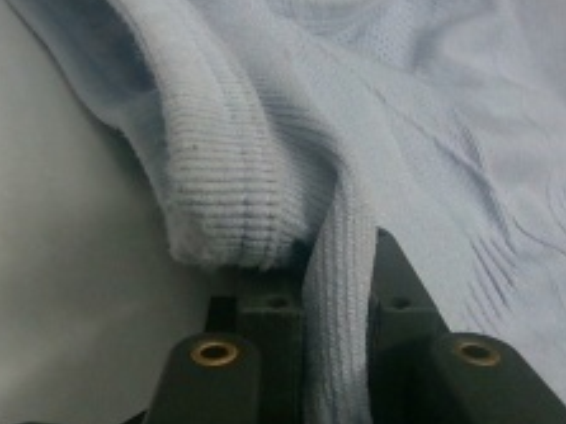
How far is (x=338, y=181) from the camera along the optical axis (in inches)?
3.73

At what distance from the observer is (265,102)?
10.2 centimetres

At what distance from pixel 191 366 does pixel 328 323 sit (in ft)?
0.078

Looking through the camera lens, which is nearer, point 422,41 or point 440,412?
point 440,412

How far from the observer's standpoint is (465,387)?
66 millimetres

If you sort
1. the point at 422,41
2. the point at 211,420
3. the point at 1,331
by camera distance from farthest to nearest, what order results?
the point at 422,41, the point at 1,331, the point at 211,420

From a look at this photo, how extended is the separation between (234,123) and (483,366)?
0.179 feet

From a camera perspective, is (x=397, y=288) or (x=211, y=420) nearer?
(x=211, y=420)

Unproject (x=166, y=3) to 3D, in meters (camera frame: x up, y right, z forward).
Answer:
(0.039, -0.022, 0.107)

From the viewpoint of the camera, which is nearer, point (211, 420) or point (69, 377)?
point (211, 420)

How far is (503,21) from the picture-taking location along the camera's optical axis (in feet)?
0.843

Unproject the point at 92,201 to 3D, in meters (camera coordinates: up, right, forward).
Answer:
(0.003, -0.053, 0.152)

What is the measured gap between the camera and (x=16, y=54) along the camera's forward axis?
17.0 cm

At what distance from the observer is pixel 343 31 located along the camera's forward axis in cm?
21.4

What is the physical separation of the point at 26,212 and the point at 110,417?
0.190 ft

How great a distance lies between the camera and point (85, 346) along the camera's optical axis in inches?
5.01

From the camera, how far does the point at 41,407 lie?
115mm

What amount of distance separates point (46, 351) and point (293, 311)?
0.232ft

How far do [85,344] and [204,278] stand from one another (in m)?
0.037

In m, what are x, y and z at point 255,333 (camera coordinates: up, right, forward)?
(-0.018, -0.004, 0.081)

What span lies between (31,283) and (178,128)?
6.6 centimetres

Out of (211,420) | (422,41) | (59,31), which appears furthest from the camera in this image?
(422,41)

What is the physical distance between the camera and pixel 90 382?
12.3 cm
